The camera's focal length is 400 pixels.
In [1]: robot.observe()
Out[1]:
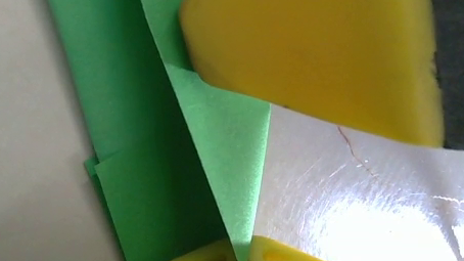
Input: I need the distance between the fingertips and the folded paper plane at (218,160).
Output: ~0.032m
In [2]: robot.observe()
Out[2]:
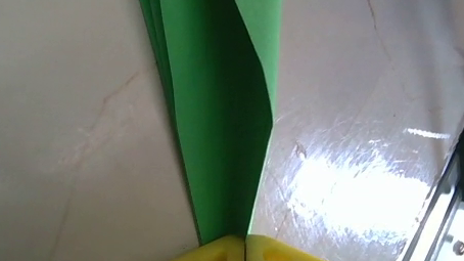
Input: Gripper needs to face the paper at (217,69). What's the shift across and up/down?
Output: left by 0.006m and up by 0.043m
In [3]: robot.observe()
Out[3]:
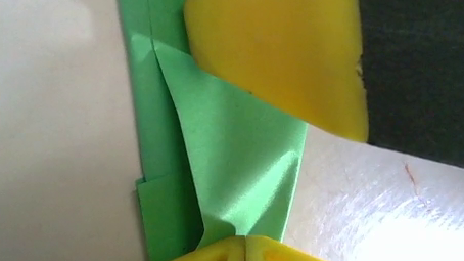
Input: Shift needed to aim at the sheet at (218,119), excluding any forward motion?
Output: left by 0.006m and up by 0.032m
